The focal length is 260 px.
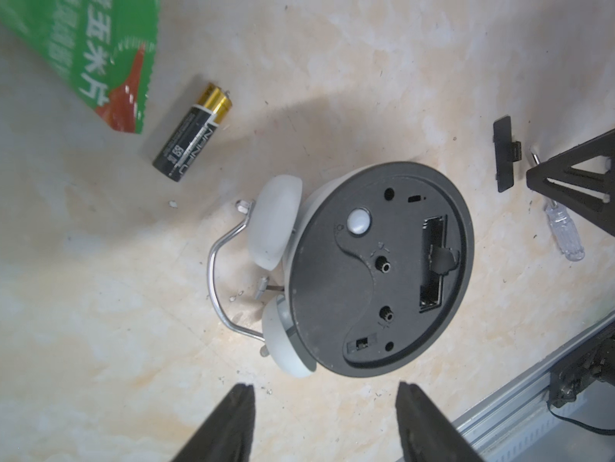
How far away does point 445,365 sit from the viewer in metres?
0.244

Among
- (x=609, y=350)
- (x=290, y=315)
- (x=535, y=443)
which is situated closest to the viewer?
(x=290, y=315)

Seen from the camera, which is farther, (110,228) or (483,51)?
(483,51)

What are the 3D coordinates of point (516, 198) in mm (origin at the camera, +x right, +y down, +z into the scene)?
(187, -27, 224)

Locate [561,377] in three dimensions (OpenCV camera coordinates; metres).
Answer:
(0.319, 0.171, 0.301)

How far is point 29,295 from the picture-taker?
0.436 ft

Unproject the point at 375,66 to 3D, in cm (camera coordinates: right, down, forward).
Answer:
(4.2, -9.4, 16.2)

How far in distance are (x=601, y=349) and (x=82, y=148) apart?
0.550 m

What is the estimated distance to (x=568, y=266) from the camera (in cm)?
27.4

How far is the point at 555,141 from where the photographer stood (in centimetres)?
22.4

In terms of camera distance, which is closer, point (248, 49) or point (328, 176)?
point (248, 49)

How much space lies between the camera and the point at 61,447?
15.2 centimetres

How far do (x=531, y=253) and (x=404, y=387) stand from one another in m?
0.250

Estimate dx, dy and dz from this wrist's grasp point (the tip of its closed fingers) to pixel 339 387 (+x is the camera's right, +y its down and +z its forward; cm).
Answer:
(2.4, 6.8, 11.7)

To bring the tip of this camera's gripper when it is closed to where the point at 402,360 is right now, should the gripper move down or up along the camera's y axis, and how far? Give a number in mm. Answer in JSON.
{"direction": "down", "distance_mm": 19}

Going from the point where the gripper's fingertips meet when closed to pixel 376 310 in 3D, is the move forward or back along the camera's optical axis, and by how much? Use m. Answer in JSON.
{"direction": "forward", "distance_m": 0.048}

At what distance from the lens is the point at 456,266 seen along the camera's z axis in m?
0.149

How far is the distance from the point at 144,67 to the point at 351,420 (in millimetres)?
265

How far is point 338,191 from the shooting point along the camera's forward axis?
0.395ft

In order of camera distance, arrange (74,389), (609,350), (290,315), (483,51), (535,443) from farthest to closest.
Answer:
1. (535,443)
2. (609,350)
3. (483,51)
4. (74,389)
5. (290,315)

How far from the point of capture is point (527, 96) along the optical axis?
0.666ft

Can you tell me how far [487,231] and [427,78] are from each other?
13.2cm

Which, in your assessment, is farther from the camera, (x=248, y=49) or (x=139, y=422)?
(x=139, y=422)

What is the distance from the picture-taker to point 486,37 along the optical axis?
18.1cm

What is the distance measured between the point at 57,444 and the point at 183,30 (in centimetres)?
22.5

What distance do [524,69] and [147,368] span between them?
33.0 cm

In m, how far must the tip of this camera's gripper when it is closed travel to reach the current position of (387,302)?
0.066
